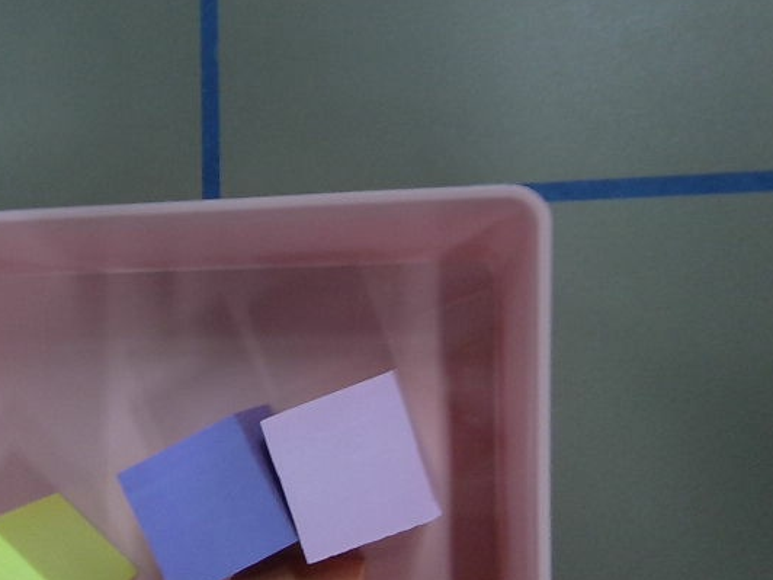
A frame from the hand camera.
I'd like to know the width of the purple block located at column 345, row 452. A rough figure will do. Write numbers in words. Six centimetres
What's the depth to the purple block located at column 345, row 452? A rough figure will do. Write numbers in words. Twenty-eight centimetres
